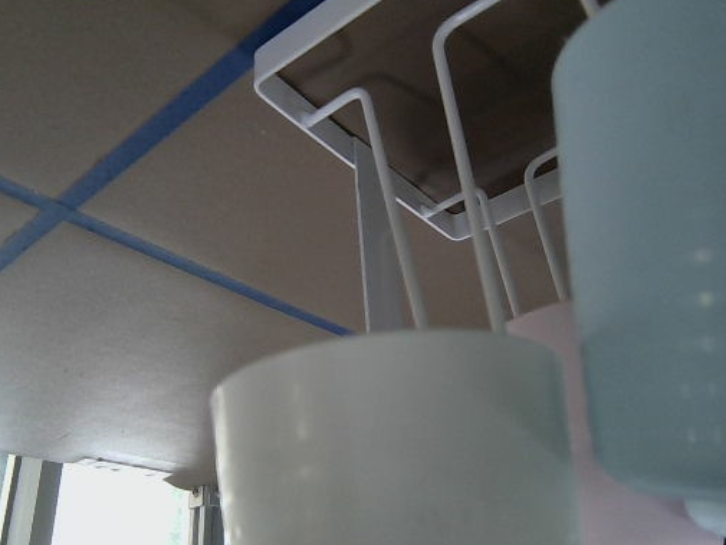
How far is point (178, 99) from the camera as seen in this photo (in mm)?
242

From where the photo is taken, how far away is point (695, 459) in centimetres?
9.9

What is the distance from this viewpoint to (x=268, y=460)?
10.3 cm

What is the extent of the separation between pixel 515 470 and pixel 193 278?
278 millimetres

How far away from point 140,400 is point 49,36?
1.159 ft

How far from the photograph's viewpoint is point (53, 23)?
21.1 cm

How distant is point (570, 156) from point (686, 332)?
0.04 metres

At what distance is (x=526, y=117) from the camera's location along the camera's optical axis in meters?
0.26

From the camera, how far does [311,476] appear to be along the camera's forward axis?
9.8 cm

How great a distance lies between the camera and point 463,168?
199mm

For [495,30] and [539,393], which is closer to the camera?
[539,393]

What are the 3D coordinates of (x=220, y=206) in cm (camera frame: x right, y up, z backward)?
(-6.4, 3.0, -30.0)

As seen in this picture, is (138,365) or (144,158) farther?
(138,365)

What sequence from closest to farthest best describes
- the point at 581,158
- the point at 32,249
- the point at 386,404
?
1. the point at 386,404
2. the point at 581,158
3. the point at 32,249

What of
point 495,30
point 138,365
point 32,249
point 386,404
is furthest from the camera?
point 138,365

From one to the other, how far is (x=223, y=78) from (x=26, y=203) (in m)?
0.12

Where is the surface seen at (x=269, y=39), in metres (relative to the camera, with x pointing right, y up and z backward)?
(-0.031, 0.077, -0.222)

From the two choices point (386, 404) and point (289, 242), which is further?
point (289, 242)

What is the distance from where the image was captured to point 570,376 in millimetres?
219

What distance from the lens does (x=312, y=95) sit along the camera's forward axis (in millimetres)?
244

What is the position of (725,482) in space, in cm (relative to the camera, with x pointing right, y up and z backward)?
(5.3, -3.1, -9.7)

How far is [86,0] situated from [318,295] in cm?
20.8

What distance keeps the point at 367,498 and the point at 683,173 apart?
0.07 m
